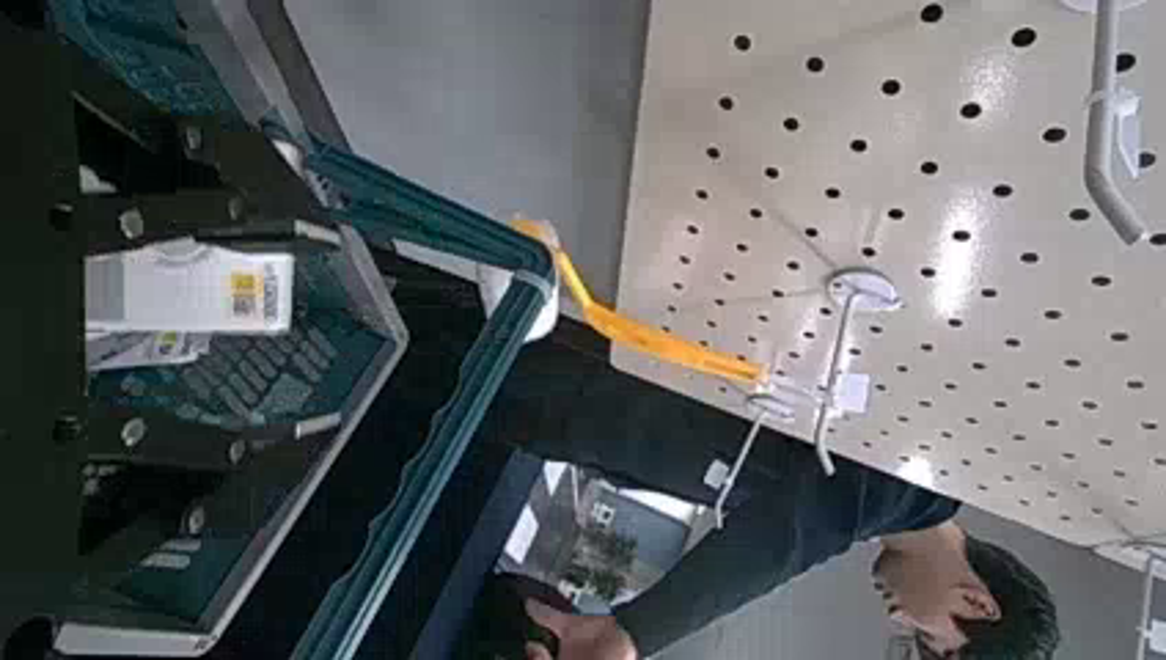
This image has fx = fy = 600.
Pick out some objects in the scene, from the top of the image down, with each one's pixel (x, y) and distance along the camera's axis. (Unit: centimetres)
- teal plastic crate: [144, 42]; 21.6 cm
- white metal hook: [1112, 119]; 13.3 cm
- white pegboard: [939, 147]; 23.2 cm
- teal plastic crate: [378, 202]; 26.4 cm
- white metal hook: [853, 290]; 31.5 cm
- yellow plastic strip: [614, 325]; 30.1 cm
- teal plastic crate: [347, 336]; 37.7 cm

